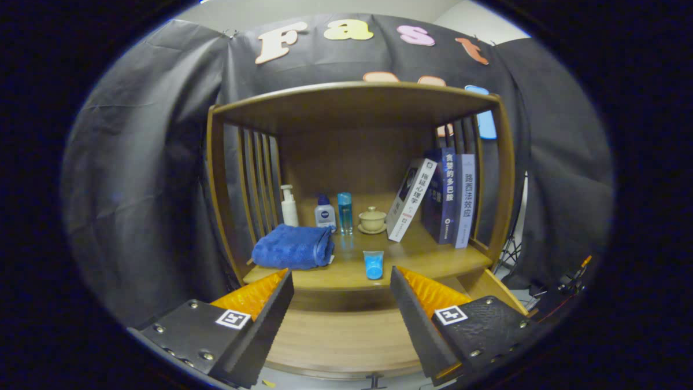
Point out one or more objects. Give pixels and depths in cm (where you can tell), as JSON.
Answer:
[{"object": "rolled blue towel", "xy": [293, 247], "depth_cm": 36.3}, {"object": "white pump bottle", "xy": [289, 206], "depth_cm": 52.8}, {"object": "wooden cabinet", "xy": [506, 175]}, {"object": "slim clear blue bottle", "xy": [344, 213]}, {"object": "countertop", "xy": [338, 276], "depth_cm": 34.2}, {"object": "small blue tube", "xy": [373, 264], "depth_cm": 32.6}]

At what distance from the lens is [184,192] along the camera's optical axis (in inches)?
19.84

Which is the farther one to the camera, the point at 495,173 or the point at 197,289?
the point at 495,173

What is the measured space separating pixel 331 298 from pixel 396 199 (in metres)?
0.39

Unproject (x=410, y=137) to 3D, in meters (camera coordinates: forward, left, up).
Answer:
(0.581, -0.212, 0.220)

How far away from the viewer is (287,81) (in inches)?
22.86

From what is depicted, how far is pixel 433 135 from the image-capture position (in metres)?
0.57

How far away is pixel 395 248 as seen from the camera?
0.44 m

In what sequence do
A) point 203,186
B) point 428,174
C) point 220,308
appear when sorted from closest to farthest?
point 220,308 → point 428,174 → point 203,186

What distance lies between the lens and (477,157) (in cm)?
35.5

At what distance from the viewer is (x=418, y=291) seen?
0.10 meters

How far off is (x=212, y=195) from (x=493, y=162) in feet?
3.15

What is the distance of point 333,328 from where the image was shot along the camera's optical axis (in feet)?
0.98

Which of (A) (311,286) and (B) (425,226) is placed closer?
(A) (311,286)

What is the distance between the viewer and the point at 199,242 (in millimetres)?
562

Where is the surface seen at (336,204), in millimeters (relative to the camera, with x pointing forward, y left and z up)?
(622, 34, -36)

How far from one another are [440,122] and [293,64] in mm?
611

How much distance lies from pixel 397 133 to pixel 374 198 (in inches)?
10.36
